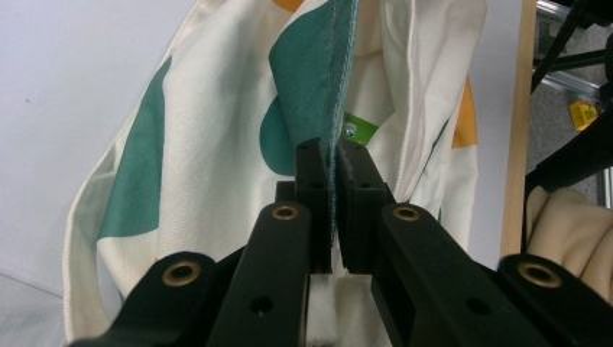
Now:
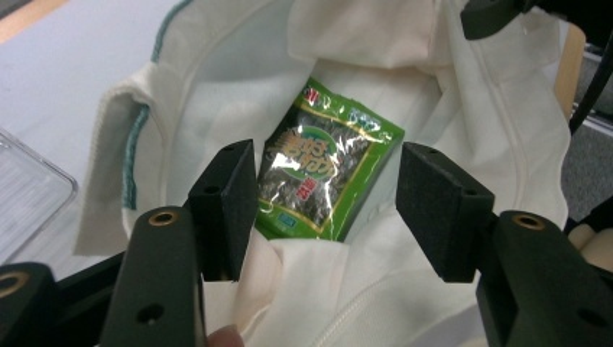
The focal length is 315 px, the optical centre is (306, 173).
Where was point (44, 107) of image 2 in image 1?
out of view
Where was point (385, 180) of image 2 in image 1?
hidden
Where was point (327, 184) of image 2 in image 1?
hidden
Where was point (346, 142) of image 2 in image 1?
hidden
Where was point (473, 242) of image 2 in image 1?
on the gripper
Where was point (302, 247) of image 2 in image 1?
hidden
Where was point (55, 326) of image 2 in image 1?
on the gripper
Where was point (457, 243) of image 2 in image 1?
on the gripper
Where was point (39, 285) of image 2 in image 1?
on the gripper
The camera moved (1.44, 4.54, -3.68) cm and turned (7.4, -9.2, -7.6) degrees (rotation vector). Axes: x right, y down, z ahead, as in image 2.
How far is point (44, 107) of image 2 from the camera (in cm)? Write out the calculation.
Same point in image 1: out of view, so can't triangulate
Estimated depth ~ 27.5 cm
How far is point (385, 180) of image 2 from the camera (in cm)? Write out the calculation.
Same point in image 1: hidden, so can't triangulate
Estimated depth ~ 26.5 cm
